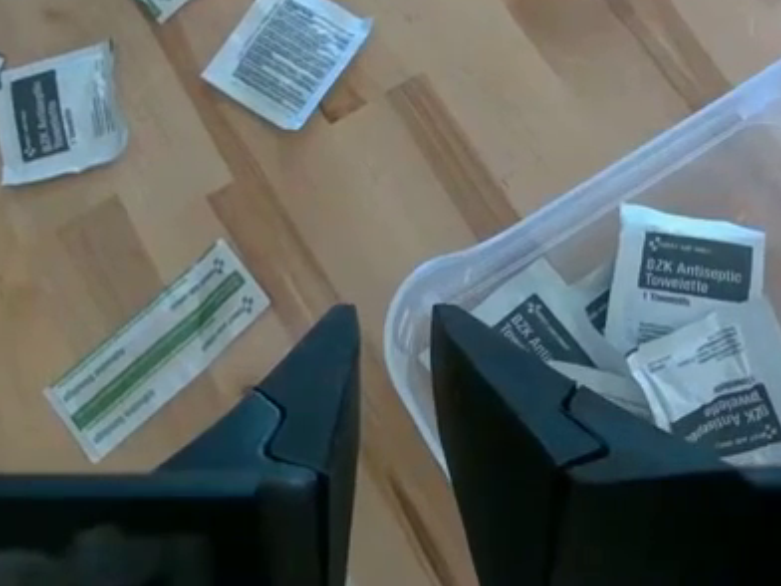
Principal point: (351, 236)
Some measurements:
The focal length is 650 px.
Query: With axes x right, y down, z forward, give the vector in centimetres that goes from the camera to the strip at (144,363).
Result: (-7.6, 5.1, 24.4)
